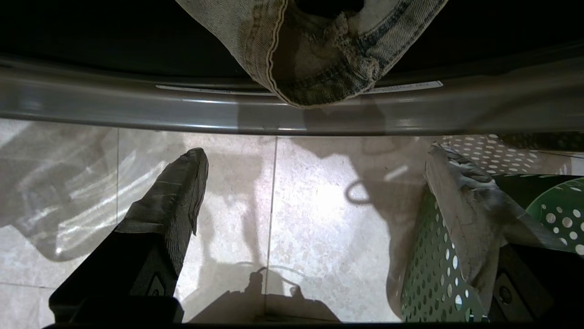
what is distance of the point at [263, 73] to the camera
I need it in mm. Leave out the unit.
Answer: 153
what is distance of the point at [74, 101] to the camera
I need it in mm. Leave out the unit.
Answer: 252
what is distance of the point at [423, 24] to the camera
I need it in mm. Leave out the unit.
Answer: 149
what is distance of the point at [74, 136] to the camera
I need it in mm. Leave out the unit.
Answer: 627
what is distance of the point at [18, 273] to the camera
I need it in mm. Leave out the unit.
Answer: 672
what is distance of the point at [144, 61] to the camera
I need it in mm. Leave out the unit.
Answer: 213
